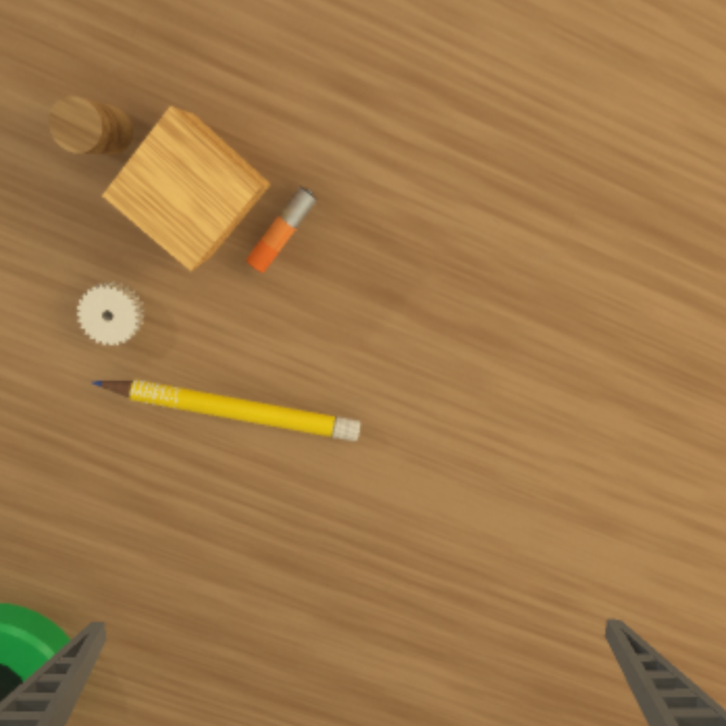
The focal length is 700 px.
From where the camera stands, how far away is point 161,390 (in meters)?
0.35

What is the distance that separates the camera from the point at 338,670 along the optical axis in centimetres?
41.3

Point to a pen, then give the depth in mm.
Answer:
[234,408], 355 mm

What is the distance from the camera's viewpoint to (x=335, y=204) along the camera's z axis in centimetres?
34.0

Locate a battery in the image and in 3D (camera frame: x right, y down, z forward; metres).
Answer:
[281, 229], at (-0.039, -0.063, 0.332)

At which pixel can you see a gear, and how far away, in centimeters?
(102, 319), 34.0 centimeters

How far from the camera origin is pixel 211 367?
36.0 cm

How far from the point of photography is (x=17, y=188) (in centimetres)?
33.4

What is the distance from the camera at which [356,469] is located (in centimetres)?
37.8

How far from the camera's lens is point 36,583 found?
0.39 m

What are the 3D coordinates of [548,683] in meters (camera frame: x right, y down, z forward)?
(0.113, 0.197, 0.420)

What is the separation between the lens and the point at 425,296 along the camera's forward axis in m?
0.35

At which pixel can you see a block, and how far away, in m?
(186,188), 0.291 m

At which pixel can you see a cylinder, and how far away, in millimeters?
(90, 125), 286 millimeters
